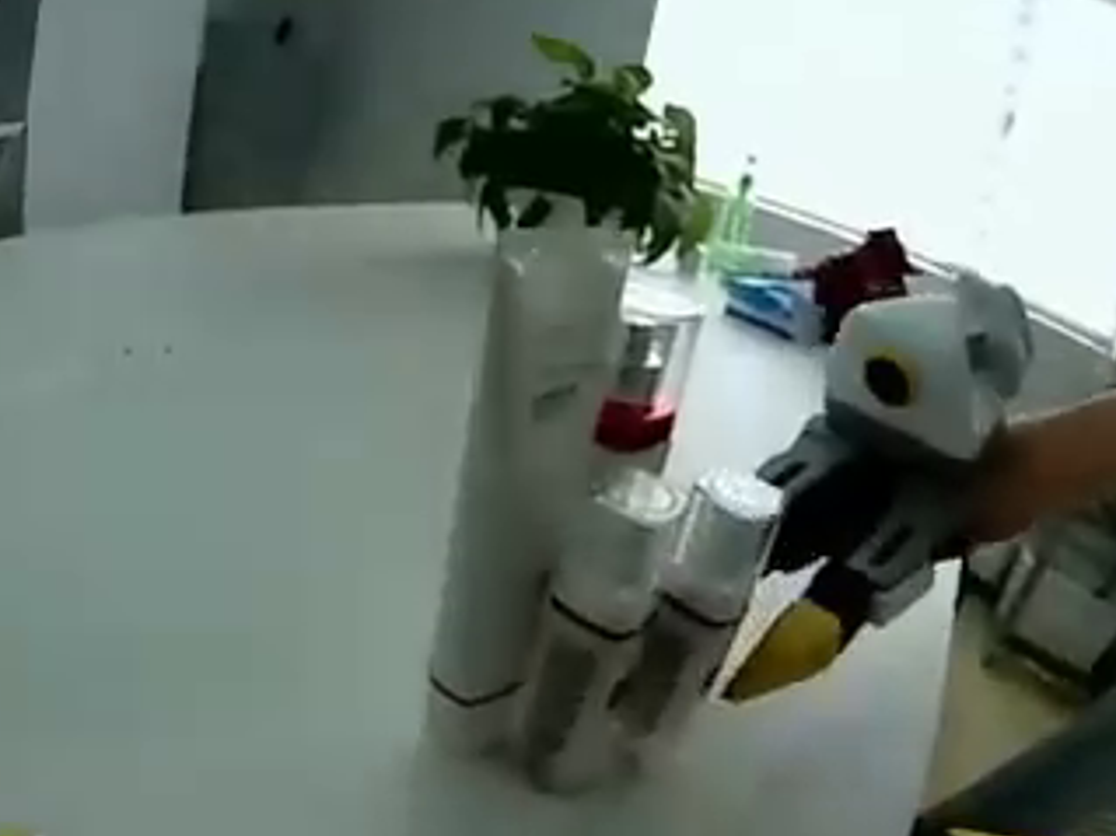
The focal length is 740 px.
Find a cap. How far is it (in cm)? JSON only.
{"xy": [729, 529], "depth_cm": 22.1}
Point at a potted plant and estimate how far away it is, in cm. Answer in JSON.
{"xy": [582, 173], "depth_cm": 89.1}
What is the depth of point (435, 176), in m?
2.709
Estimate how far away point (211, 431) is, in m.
0.456
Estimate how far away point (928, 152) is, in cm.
180.9
